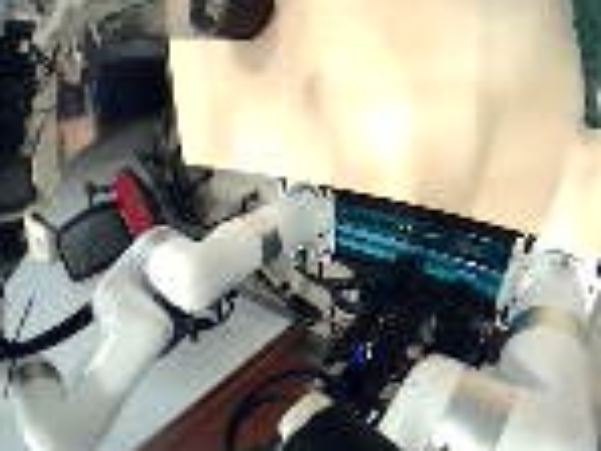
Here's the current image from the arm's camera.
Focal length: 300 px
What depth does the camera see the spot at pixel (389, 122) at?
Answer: 0.398 m
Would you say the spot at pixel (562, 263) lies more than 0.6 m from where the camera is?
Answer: no
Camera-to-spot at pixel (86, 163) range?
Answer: 2.289 m
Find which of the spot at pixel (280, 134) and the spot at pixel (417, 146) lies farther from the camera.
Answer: the spot at pixel (280, 134)
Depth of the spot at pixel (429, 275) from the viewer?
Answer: 0.486 m
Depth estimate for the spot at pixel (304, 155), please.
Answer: 0.519 m
